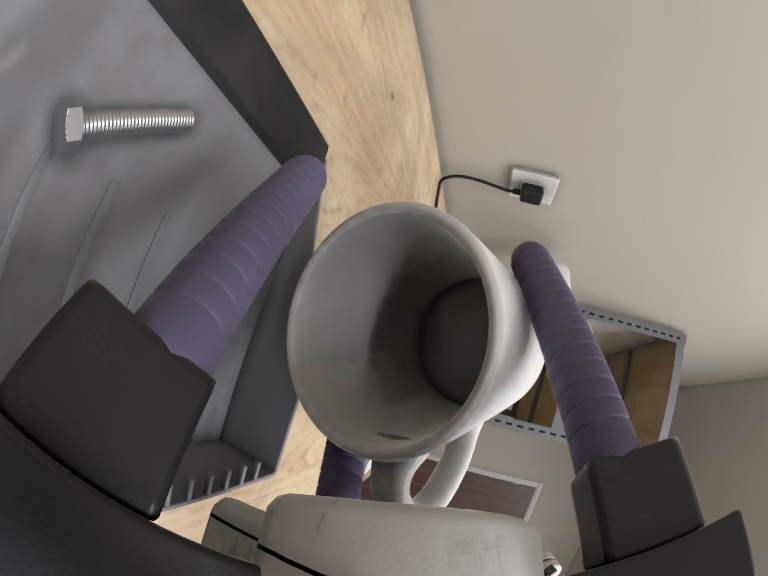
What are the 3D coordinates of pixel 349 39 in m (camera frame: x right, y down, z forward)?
(-0.026, -0.188, 0.202)

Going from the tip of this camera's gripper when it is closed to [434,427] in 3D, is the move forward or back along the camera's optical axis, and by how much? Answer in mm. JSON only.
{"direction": "back", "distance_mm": 25}

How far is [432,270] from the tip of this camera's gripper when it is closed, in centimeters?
2.4

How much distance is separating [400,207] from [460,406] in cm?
11.1

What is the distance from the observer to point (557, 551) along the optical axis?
2.163 m

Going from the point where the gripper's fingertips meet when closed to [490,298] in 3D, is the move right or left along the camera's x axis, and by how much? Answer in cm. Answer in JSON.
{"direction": "right", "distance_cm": 1.8}

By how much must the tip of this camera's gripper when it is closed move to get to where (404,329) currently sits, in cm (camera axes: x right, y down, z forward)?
(0.4, 3.2, 3.5)

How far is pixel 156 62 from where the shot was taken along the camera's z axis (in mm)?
84

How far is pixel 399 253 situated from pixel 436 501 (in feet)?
0.338

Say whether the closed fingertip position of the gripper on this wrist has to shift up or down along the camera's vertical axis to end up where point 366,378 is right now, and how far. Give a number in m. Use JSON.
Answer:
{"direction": "down", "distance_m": 0.049}

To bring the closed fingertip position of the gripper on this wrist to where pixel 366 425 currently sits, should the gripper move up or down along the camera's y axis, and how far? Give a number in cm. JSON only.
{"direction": "down", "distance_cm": 5.9}

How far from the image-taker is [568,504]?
230.5 cm

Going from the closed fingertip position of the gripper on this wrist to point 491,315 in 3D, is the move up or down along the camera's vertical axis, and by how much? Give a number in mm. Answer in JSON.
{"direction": "down", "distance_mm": 17}

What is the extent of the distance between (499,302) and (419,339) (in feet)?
0.375

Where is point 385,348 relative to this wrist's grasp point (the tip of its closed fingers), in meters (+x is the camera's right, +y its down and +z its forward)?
(-0.006, 0.040, 0.021)

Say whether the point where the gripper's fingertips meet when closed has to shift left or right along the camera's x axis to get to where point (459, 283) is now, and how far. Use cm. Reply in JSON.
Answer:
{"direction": "right", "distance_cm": 3.4}

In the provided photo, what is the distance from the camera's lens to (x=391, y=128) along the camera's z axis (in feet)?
1.057

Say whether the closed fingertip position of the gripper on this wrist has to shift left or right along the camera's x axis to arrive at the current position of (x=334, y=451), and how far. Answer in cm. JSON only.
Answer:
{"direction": "left", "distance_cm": 2.6}

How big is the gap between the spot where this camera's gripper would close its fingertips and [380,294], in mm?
20

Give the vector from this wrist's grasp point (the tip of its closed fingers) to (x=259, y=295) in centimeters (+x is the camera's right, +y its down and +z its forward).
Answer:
(-8.2, 1.5, 5.1)
